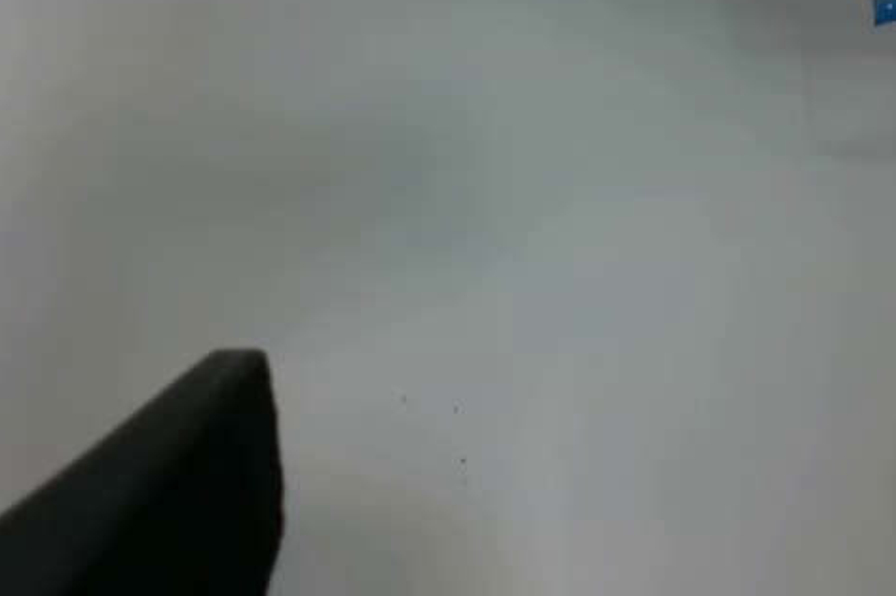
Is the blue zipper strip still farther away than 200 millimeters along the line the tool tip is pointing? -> yes
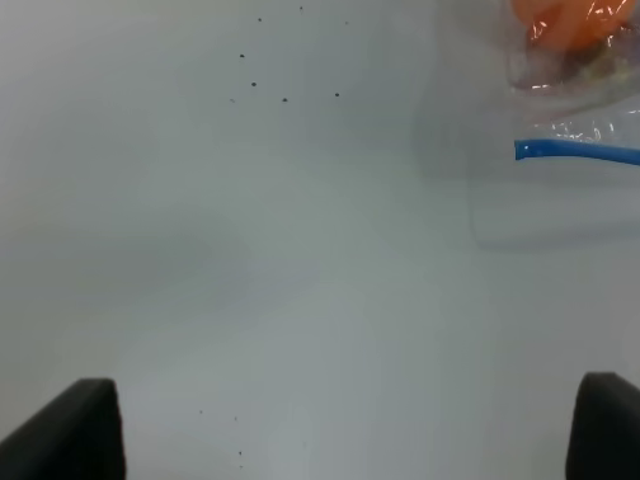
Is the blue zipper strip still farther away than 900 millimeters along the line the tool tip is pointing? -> no
